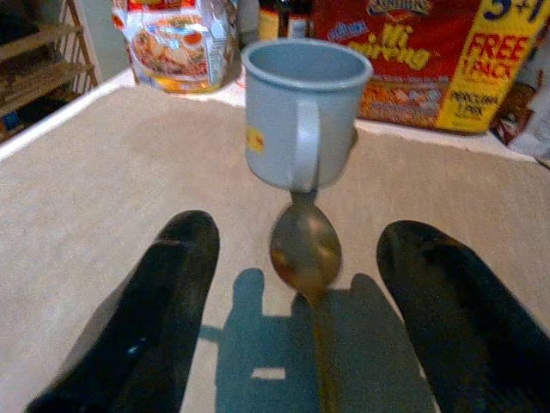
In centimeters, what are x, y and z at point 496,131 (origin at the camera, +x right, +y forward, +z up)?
(21.4, 33.6, 6.9)

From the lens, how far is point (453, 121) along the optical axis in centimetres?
31.6

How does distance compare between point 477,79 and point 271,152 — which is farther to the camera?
point 477,79

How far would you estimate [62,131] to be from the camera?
288mm

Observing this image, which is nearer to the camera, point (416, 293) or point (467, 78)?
point (416, 293)

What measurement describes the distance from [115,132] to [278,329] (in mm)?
219

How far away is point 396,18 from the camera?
0.911ft

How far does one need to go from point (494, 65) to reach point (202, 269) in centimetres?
30.6

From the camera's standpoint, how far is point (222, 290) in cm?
18.1

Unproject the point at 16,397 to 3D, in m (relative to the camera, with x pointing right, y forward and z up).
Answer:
(-0.102, 0.139, -0.077)

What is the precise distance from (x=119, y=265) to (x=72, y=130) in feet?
0.531

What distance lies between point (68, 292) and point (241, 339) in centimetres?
9.1

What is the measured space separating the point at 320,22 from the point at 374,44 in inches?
1.98

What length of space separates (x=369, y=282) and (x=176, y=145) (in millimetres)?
182

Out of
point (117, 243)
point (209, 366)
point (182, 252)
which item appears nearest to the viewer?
point (182, 252)

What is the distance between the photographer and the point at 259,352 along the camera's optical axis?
0.518ft

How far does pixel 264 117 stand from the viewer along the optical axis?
213 millimetres

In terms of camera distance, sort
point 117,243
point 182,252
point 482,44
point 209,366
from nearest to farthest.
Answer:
point 182,252, point 209,366, point 117,243, point 482,44

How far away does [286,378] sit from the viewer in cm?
15.1

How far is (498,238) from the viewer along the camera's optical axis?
0.223 m

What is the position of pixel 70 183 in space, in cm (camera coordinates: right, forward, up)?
(-14.0, 23.8, 1.3)

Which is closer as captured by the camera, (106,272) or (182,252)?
(182,252)

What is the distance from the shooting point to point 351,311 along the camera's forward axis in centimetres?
17.7
